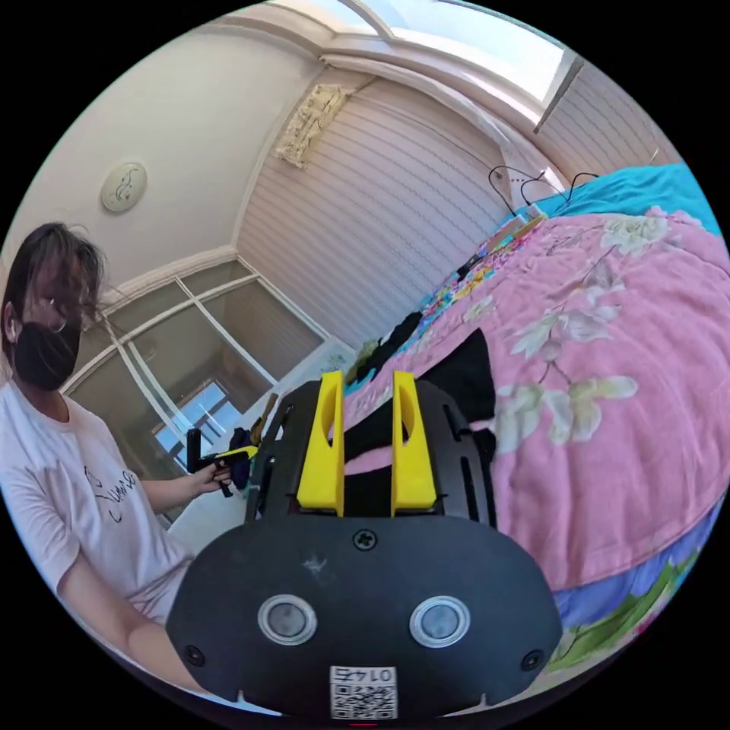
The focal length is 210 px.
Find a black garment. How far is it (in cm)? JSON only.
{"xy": [407, 328], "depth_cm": 107.8}
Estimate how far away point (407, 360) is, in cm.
65.0
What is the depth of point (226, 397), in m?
1.541
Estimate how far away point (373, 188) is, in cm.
129.1
